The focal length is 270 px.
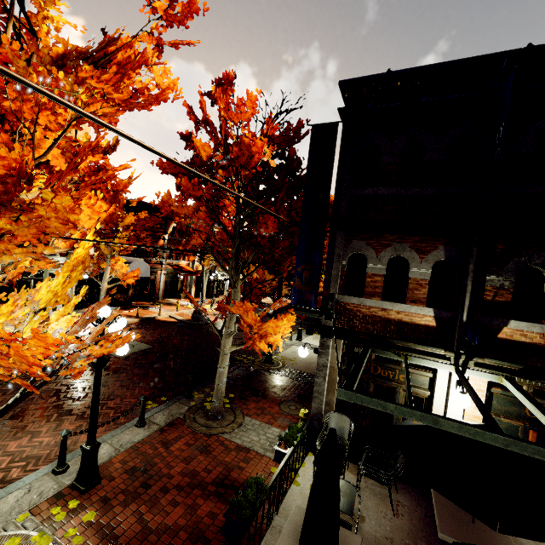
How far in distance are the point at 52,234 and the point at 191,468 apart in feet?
19.5

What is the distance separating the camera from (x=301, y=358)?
49.1ft

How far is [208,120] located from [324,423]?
9.26 metres

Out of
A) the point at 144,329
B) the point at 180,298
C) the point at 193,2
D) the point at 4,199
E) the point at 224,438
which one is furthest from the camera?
the point at 180,298

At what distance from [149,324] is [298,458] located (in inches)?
599

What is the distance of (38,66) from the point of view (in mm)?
3533

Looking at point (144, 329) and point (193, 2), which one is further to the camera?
point (144, 329)

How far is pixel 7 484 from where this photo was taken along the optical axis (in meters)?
5.54

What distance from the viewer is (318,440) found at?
6.40 meters

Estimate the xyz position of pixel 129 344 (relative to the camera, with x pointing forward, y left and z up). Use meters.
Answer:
(14.48, 7.58, -3.82)

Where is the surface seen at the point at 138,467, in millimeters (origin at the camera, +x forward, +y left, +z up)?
(6230, 3067, -4449)

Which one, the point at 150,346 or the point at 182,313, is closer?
the point at 150,346

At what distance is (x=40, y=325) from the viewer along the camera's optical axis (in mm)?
15555

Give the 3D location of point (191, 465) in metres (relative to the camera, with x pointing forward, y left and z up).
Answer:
(6.46, 1.93, -4.58)

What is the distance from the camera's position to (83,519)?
16.0 feet

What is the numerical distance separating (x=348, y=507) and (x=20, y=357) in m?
5.74

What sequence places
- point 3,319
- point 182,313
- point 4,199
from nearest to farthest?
point 4,199
point 3,319
point 182,313

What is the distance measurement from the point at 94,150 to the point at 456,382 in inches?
357

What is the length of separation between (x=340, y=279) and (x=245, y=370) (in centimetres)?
737

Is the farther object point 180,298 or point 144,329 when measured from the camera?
point 180,298

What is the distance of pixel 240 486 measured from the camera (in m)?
6.02

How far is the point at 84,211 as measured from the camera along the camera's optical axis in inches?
188

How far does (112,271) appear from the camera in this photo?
18.7 metres
